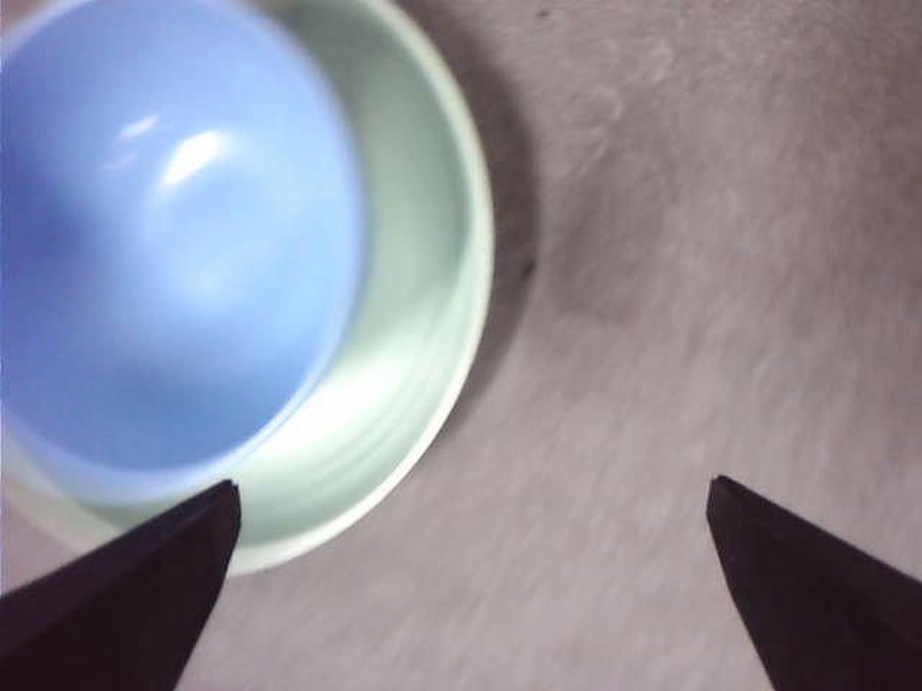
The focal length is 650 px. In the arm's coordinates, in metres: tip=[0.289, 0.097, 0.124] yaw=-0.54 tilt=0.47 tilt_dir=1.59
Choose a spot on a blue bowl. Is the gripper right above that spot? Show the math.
Blue bowl: pixel (183, 219)
Spot straight below the gripper: (549, 440)
Offset right in the image ~ -0.135 m
Offset up in the image ~ 0.077 m
Image right, in the arm's axes = (cos(yaw), sin(yaw)) = (cos(-0.54), sin(-0.54)) = (0.858, -0.514)
Image up, in the arm's axes = (-sin(yaw), cos(yaw)) = (0.514, 0.858)
Move = offset right * image right + offset up * image up = -0.135 * (0.858, -0.514) + 0.077 * (0.514, 0.858) = (-0.076, 0.135) m
New position = tip + move = (0.289, 0.097) + (-0.076, 0.135) = (0.213, 0.232) m
Distance to move = sqrt((-0.076)**2 + 0.135**2) = 0.155 m
Lined up (within 0.02 m)? 0.155 >= 0.02, so no
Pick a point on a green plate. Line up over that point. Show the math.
Green plate: pixel (366, 425)
Spot straight below the gripper: (549, 440)
Offset right in the image ~ -0.063 m
Offset up in the image ~ 0.003 m
Image right, in the arm's axes = (cos(yaw), sin(yaw)) = (cos(-0.54), sin(-0.54)) = (0.858, -0.514)
Image up, in the arm's axes = (-sin(yaw), cos(yaw)) = (0.514, 0.858)
Move = offset right * image right + offset up * image up = -0.063 * (0.858, -0.514) + 0.003 * (0.514, 0.858) = (-0.053, 0.035) m
New position = tip + move = (0.289, 0.097) + (-0.053, 0.035) = (0.236, 0.132) m
Distance to move = sqrt((-0.053)**2 + 0.035**2) = 0.064 m
Already lined up (within 0.02 m)? 0.064 >= 0.02, so no
